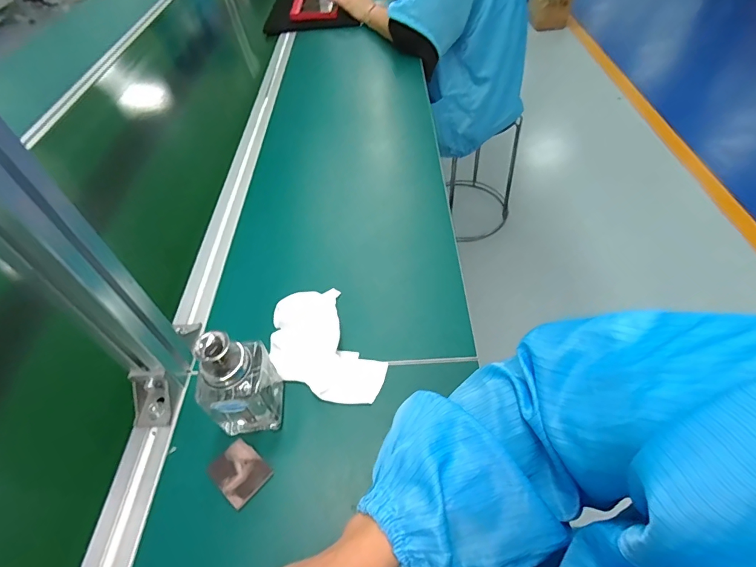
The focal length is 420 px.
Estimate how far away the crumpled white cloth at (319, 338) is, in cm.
43.0
